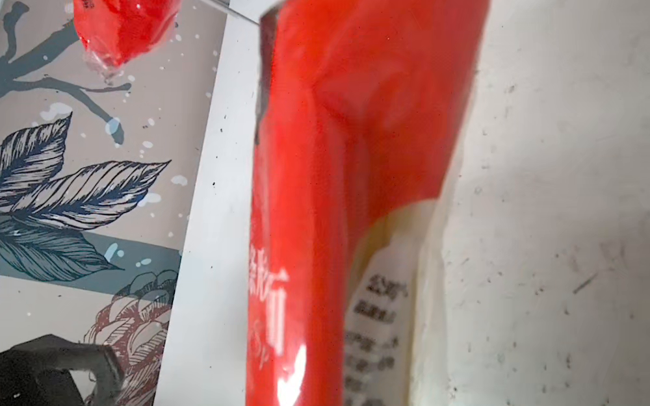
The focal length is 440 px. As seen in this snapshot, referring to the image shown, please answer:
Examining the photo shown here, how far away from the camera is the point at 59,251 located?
0.647 meters

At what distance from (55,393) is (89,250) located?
0.525 m

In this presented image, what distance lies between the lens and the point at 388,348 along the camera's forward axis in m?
0.080

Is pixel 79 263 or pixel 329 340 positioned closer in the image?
pixel 329 340

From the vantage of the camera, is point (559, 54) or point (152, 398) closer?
point (559, 54)

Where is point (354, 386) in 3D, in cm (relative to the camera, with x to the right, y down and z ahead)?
(0.5, 3.1, 7.7)

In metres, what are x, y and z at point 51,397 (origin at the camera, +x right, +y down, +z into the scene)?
(-0.133, 0.088, 0.201)

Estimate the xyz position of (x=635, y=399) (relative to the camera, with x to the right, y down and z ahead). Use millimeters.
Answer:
(102, 61, 146)

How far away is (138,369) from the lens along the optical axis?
680mm

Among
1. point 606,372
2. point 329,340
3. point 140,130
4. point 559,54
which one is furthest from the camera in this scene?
point 140,130

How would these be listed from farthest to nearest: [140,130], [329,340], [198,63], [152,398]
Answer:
1. [198,63]
2. [140,130]
3. [152,398]
4. [329,340]

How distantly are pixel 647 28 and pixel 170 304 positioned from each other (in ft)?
2.309

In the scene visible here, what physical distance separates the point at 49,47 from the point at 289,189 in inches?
30.93

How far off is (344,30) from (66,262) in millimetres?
715

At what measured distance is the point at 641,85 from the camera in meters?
0.170

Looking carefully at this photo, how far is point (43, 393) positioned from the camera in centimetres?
20.1

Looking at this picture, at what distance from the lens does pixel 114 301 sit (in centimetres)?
67.7

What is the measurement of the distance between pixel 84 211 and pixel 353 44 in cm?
71.9

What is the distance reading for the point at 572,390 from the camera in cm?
16.2

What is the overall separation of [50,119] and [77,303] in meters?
0.272

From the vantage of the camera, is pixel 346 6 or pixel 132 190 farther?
pixel 132 190

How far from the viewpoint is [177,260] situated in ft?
2.423

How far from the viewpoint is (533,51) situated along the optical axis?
0.215m
